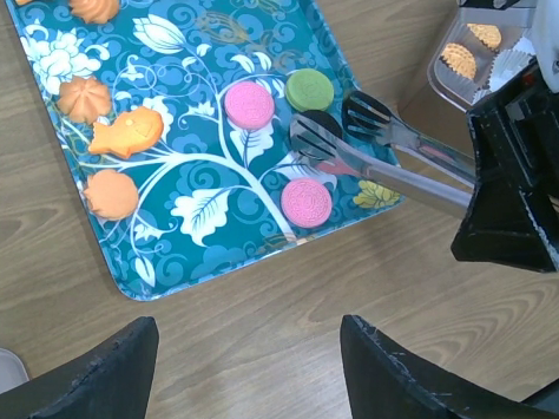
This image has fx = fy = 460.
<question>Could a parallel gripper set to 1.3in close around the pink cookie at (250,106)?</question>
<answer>no</answer>
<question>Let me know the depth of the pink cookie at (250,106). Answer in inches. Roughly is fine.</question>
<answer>roughly 16in</answer>
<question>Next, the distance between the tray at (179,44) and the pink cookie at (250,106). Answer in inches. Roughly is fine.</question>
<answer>roughly 3in</answer>
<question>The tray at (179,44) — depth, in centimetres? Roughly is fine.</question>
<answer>roughly 41cm</answer>
